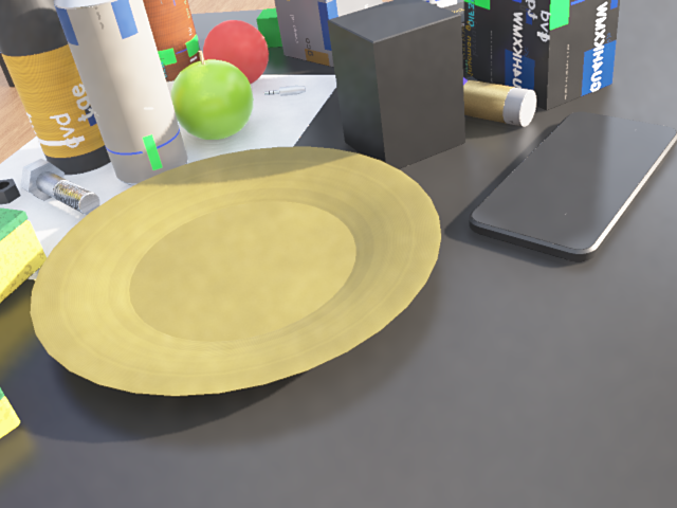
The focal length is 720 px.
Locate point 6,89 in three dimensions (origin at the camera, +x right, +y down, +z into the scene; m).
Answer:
(-1.151, -0.571, 2.536)

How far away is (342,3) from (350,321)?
38.0 centimetres

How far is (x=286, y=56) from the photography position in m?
0.70

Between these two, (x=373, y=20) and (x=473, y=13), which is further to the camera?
(x=473, y=13)

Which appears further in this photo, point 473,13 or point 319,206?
point 473,13

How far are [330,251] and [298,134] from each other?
16.6 centimetres

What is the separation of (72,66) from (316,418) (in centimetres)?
33.1

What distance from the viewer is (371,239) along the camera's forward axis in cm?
41.7

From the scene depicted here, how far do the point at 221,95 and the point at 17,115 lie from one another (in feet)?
6.73

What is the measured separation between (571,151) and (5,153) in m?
1.99

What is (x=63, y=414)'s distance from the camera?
13.70 inches

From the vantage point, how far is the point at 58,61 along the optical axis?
50.5cm

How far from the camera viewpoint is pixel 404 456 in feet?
0.99

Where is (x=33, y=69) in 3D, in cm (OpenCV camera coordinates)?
(-21.0, -12.7, 50.2)

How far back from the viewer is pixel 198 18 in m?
0.83

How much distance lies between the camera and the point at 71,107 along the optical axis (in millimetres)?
523

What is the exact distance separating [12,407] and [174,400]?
8.2 centimetres

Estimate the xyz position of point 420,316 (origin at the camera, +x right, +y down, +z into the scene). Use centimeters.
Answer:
(4.2, 3.2, 36.9)

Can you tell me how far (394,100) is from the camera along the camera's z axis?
46.4 centimetres

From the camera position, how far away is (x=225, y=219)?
46.3 cm
